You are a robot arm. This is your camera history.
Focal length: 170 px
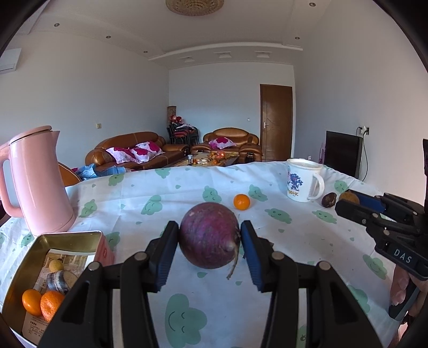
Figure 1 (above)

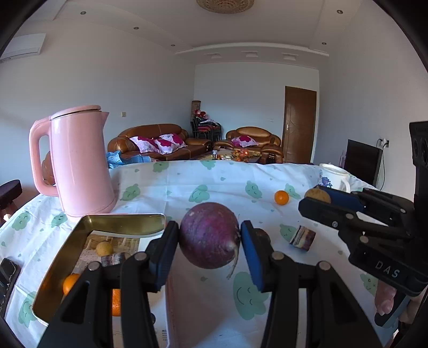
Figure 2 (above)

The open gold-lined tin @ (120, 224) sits 233 millimetres from the camera.
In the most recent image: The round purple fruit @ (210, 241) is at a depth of 100 millimetres.
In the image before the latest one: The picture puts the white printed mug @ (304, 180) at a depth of 350 millimetres.
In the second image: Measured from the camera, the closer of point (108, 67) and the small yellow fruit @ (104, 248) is the small yellow fruit @ (104, 248).
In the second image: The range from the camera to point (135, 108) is 2646 millimetres.
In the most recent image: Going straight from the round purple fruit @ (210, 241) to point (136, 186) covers 350 millimetres.
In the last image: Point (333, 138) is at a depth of 2537 millimetres.
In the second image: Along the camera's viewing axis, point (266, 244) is 87 millimetres out.
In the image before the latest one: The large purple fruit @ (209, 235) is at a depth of 101 millimetres.
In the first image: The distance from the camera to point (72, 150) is 1815 millimetres.
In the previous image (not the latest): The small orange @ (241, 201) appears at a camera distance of 342 millimetres.
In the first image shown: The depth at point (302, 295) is 141 millimetres.
